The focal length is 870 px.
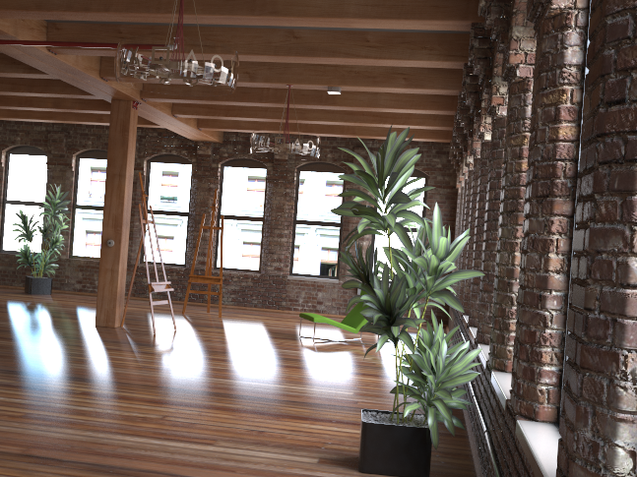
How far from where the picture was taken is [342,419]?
679cm

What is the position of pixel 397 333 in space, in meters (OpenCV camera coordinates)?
(0.46, 0.56, 5.12)

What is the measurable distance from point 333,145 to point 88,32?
26.0ft

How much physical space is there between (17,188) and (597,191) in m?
16.3

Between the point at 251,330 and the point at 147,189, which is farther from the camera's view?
the point at 147,189

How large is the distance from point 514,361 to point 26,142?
579 inches

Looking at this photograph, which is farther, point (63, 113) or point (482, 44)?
point (63, 113)

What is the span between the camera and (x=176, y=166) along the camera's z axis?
16.7 meters

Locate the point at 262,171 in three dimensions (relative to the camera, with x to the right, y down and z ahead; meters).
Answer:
(-1.07, -1.27, 16.51)

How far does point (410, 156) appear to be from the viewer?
522cm

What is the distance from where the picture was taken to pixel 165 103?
12760 mm

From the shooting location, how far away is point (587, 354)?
91.5 inches

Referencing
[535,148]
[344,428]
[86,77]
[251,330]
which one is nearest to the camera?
[535,148]

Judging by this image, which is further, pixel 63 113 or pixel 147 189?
pixel 147 189

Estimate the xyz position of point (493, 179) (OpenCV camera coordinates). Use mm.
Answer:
(1319, -446, 6685)

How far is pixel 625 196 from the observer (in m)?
2.26

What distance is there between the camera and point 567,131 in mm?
3659

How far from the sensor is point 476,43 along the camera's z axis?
22.1 feet

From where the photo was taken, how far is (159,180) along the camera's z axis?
55.0ft

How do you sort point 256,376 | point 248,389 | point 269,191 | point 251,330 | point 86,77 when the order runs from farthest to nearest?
point 269,191, point 251,330, point 86,77, point 256,376, point 248,389

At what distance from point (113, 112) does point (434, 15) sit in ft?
20.1

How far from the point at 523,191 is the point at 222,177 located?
11.9 m

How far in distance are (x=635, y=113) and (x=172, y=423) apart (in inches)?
182
